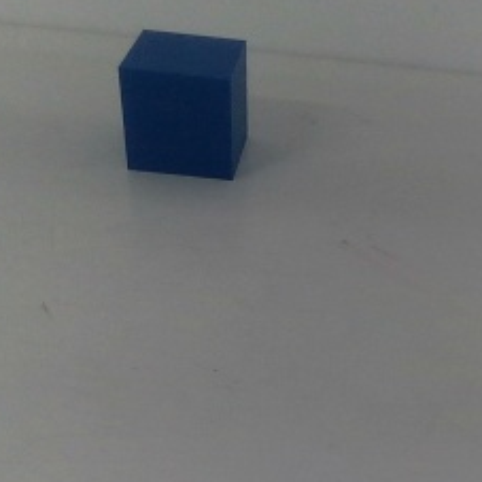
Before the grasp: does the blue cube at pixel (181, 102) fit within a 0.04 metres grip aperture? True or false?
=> false
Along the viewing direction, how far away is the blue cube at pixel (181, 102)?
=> roughly 0.447 metres
